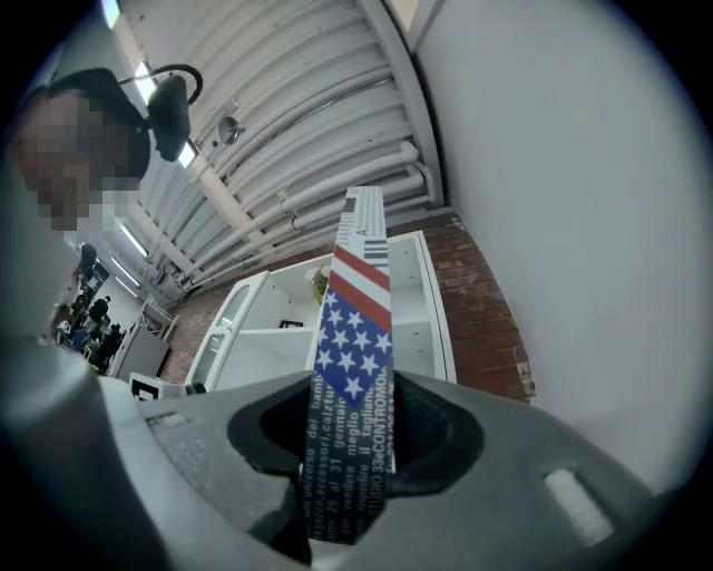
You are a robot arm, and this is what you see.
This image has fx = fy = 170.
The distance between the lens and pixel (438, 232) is 39.3 in.
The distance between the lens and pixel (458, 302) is 24.7 in.
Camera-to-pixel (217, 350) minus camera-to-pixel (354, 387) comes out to 16.5 in.
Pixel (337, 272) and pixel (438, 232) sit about 42.6 in from each other.
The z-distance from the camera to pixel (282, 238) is 53.9 in.
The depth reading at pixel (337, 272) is 4.5 in.
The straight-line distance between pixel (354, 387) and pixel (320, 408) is 0.9 in.
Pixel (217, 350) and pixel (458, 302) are 37.9 in apart.
